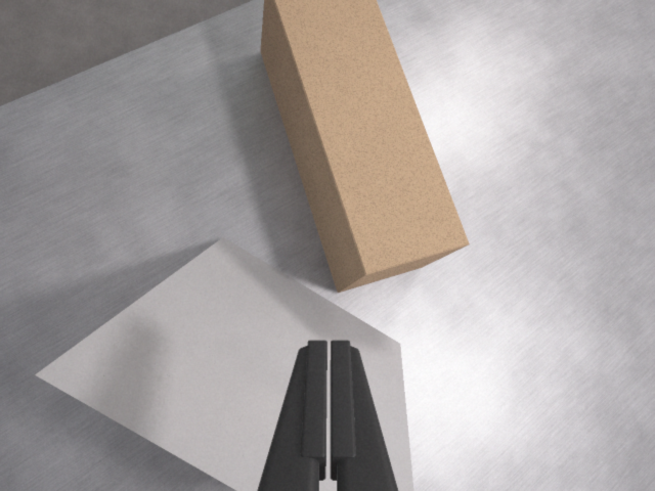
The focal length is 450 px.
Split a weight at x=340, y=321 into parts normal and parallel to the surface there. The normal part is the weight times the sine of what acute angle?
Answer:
34 degrees
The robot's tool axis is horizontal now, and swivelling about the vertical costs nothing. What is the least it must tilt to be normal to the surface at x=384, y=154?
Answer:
90 degrees
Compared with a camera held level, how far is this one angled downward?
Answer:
72 degrees
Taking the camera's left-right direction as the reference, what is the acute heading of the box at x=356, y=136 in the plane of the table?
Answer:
72 degrees
